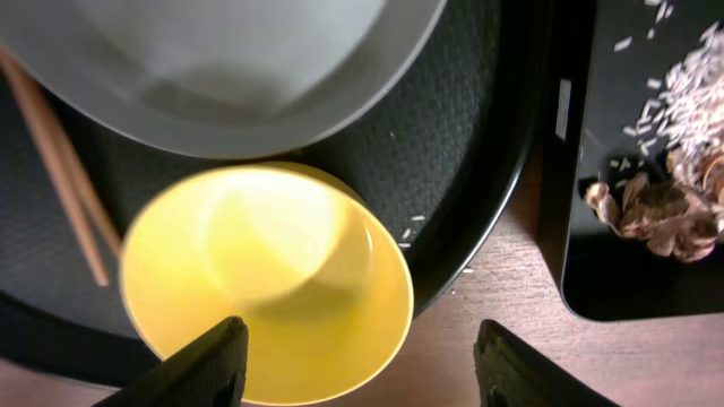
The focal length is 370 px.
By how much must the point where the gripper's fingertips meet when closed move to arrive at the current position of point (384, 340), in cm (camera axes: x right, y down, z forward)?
(1.2, 2.7, 7.0)

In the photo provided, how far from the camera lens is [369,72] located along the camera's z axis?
0.155m

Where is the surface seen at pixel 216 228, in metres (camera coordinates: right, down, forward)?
(-0.073, 0.014, 0.187)

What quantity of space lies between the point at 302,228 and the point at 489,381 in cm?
12.4

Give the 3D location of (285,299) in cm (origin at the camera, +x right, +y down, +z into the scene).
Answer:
(-4.0, 5.3, 20.2)

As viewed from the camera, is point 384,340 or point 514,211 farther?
point 514,211

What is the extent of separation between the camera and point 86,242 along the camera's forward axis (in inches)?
7.37

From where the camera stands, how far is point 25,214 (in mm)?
192

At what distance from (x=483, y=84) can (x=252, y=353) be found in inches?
6.75

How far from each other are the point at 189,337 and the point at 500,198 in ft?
0.528

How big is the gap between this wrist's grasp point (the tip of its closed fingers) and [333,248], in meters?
0.100

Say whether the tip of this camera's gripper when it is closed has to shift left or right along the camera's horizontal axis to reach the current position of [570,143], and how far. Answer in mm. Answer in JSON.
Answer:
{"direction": "right", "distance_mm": 81}

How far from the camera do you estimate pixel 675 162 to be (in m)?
0.173

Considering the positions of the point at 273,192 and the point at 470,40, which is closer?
the point at 470,40

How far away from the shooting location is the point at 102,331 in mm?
222

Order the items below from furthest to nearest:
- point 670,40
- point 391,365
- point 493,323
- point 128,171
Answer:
point 391,365 → point 128,171 → point 670,40 → point 493,323

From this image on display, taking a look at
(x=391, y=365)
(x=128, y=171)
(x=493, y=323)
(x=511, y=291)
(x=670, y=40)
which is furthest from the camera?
(x=391, y=365)

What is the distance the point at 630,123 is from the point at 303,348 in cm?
19.3

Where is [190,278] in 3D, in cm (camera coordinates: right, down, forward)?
(-8.4, 3.8, 18.3)

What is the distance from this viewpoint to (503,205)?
164 mm

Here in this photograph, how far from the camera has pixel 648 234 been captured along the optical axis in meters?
0.173

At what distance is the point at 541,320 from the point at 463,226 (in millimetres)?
87

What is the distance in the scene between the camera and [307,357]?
0.186m

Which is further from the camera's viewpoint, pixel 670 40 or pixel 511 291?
pixel 511 291

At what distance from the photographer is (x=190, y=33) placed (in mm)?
156

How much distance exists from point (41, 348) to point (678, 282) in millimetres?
351

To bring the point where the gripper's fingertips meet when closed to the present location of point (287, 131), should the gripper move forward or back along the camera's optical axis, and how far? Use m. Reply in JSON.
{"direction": "forward", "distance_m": 0.071}
